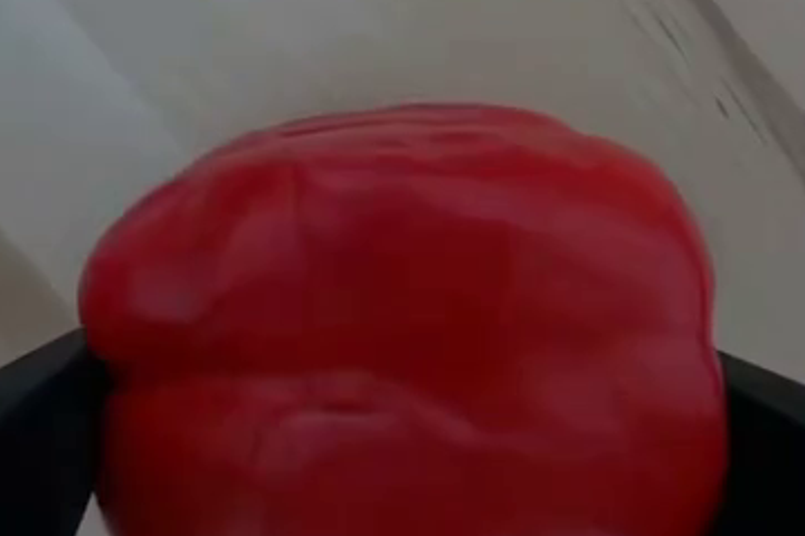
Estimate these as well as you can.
**sideways offset the red pepper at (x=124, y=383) vs gripper**
left: 0.032 m

